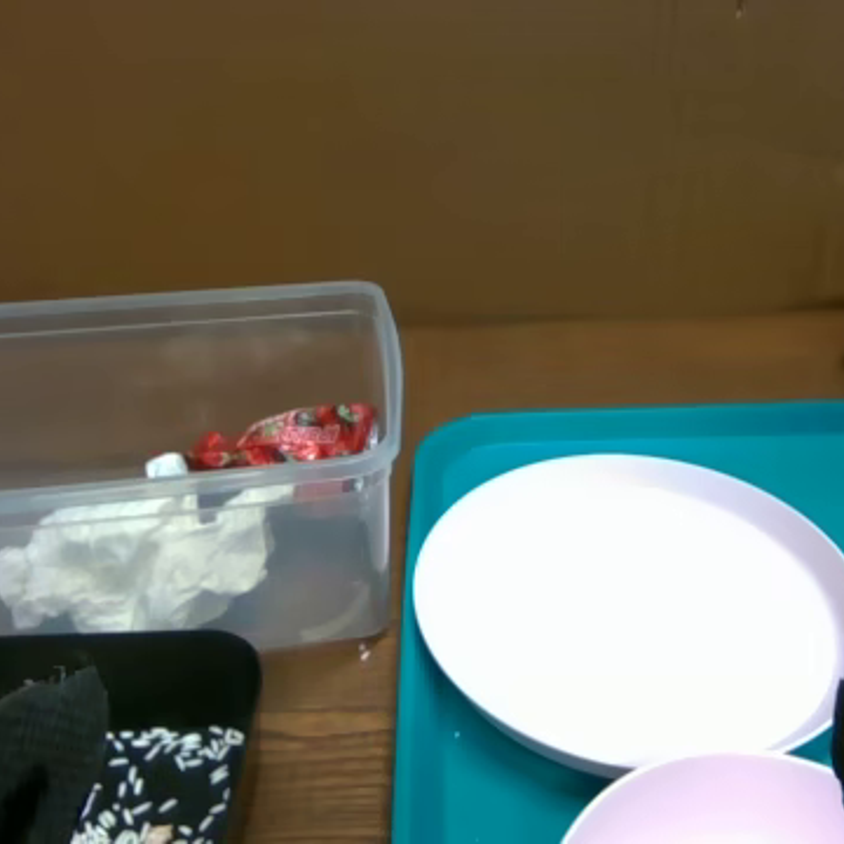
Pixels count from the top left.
the white tissue at x=125, y=566 fingertip range ... 22.4 centimetres
remaining stroke from the fingertips to the smaller plate at x=645, y=613 ... 19.0 centimetres
side offset from the fingertips to the smaller plate at x=645, y=613 ... Right 7.5 centimetres
